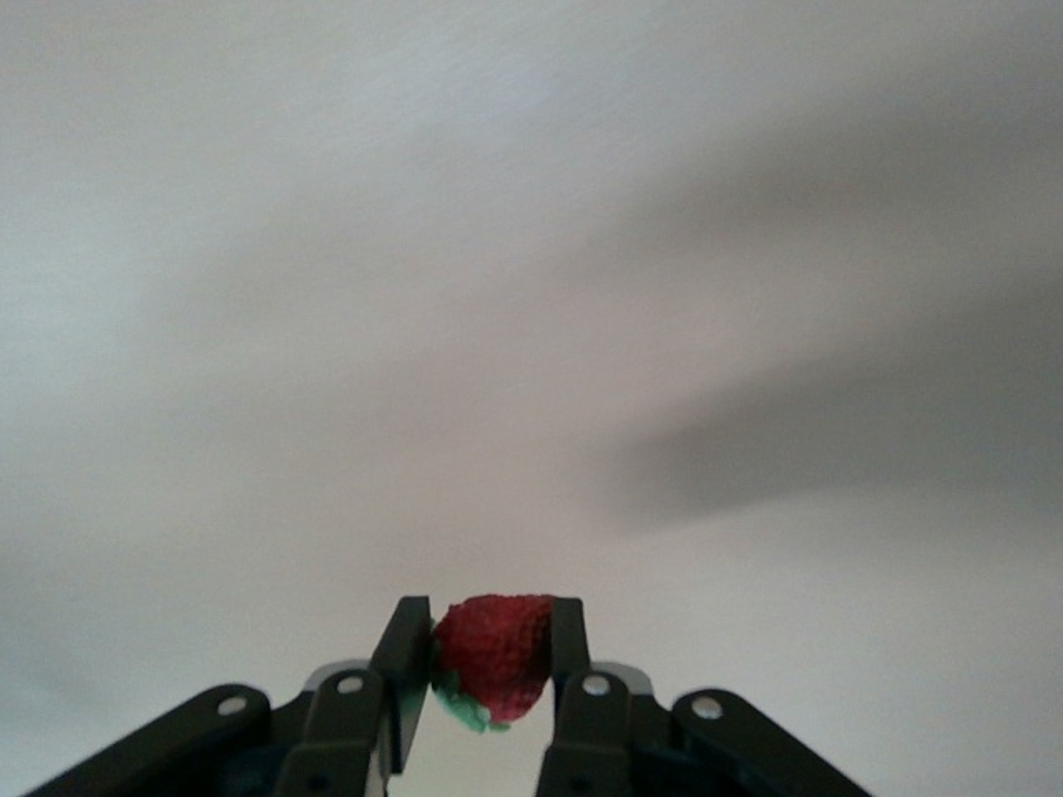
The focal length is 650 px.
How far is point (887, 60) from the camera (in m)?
0.174
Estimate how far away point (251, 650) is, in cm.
35.5
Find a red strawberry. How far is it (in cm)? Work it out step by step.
Location: (492, 638)
Endpoints: (489, 726), (494, 595)
Span in pixels = √((494 - 489)² + (726 - 595)²) = 131 px
Real span ≈ 2.9 cm
Depth = focal length × real span / span in pixels = 650 × 2.9 / 131 = 14.4 cm
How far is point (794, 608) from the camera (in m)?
0.257
